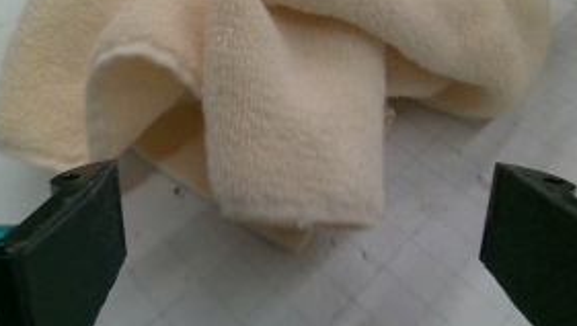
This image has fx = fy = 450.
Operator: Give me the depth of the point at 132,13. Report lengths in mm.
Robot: Its depth is about 153 mm.
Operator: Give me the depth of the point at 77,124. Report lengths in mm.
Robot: Its depth is about 179 mm.
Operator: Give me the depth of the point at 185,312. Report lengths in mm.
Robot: Its depth is about 172 mm.
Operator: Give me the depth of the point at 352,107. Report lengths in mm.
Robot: Its depth is about 154 mm.
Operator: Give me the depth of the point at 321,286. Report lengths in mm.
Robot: Its depth is about 183 mm.
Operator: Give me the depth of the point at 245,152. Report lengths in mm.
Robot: Its depth is about 137 mm.
